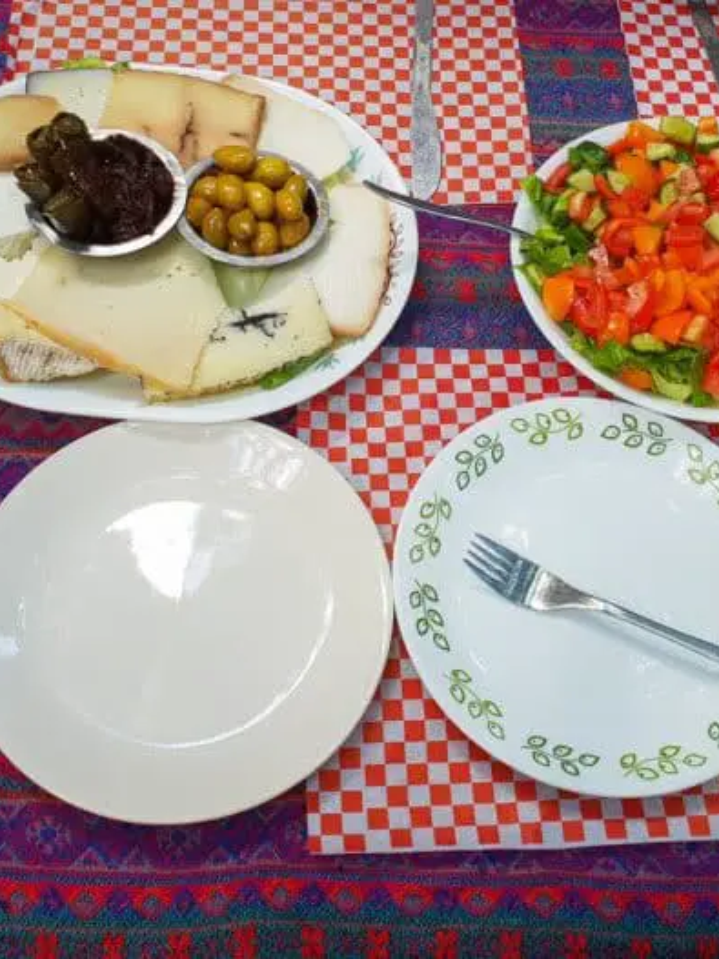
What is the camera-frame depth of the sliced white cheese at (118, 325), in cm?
67.3
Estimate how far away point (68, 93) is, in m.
0.756
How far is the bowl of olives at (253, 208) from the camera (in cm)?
69.3
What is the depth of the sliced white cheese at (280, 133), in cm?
75.6
